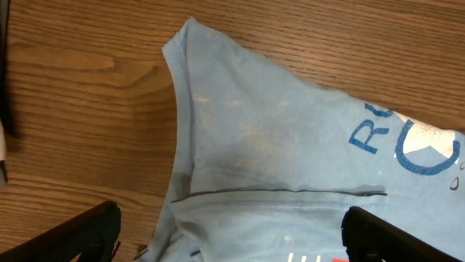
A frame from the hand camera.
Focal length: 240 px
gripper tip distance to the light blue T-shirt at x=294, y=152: 5.2 in
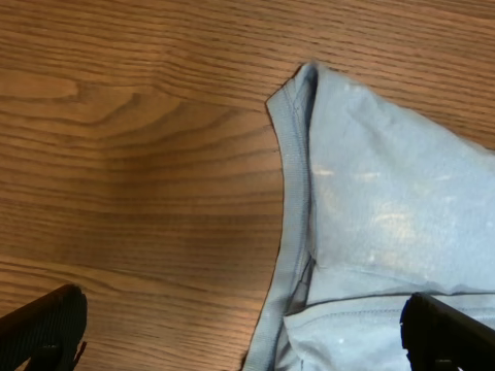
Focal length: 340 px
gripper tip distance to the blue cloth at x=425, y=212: 6.6 in
